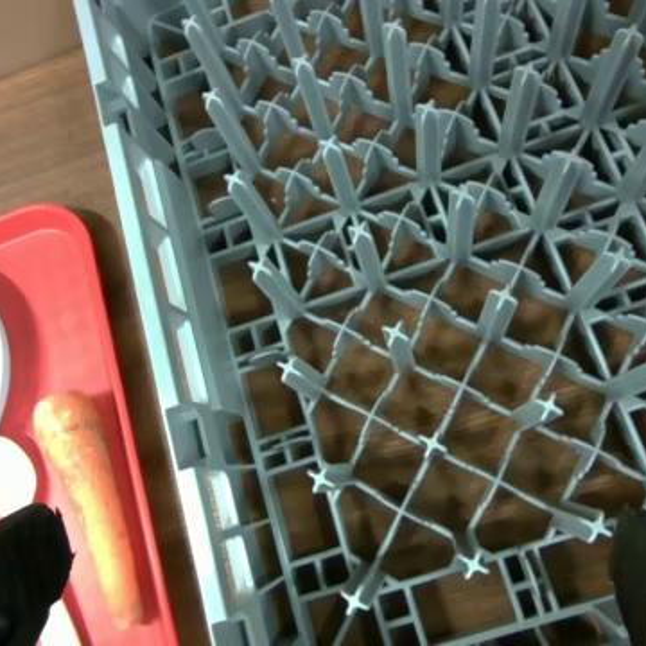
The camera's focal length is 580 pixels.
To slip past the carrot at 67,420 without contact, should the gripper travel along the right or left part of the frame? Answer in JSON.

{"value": "right"}

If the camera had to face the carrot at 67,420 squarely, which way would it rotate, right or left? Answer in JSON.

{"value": "left"}

